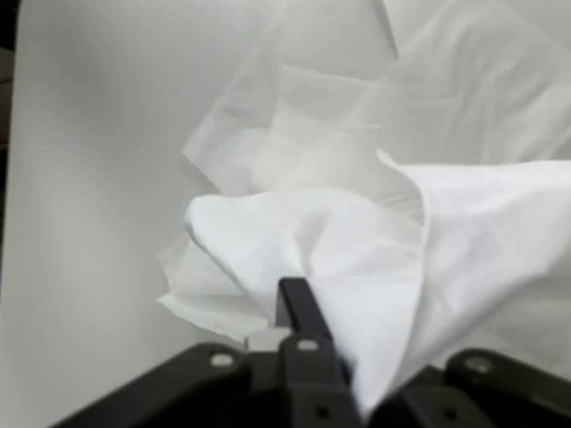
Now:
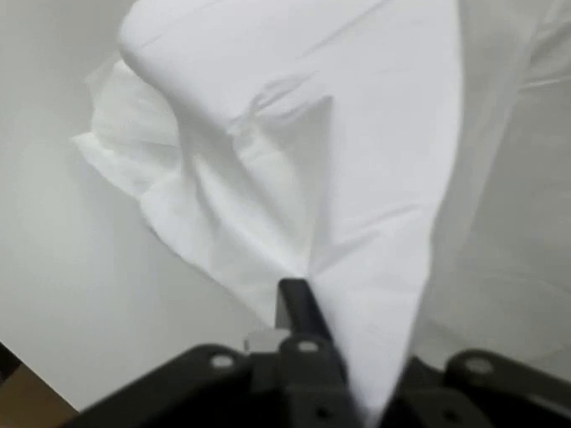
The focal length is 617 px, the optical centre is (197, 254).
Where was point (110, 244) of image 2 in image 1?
hidden
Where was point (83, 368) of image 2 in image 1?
out of view
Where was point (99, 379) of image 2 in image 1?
out of view
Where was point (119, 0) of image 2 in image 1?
[188, 198]
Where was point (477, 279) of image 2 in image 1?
hidden
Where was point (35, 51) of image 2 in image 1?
[113, 239]
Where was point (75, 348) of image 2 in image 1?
out of view
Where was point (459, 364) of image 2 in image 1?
on the gripper
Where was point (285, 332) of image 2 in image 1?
on the gripper
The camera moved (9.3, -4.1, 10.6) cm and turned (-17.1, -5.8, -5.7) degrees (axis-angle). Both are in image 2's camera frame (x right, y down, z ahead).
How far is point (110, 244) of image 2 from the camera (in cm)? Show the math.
Match in image 1: hidden, so can't triangulate
Depth by eye: about 42.1 cm
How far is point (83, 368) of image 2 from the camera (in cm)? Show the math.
Match in image 1: out of view, so can't triangulate
Depth by eye: about 50.5 cm
